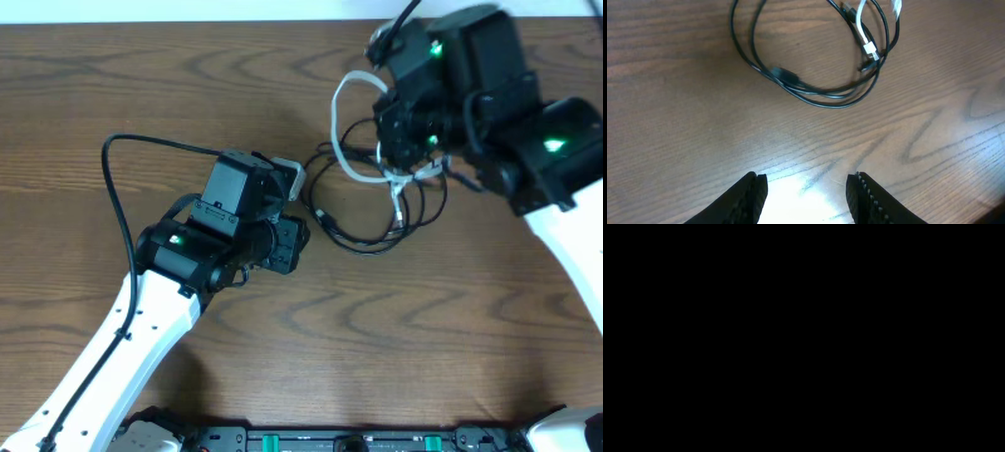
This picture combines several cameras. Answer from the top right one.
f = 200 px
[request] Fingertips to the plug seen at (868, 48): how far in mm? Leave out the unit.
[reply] 253
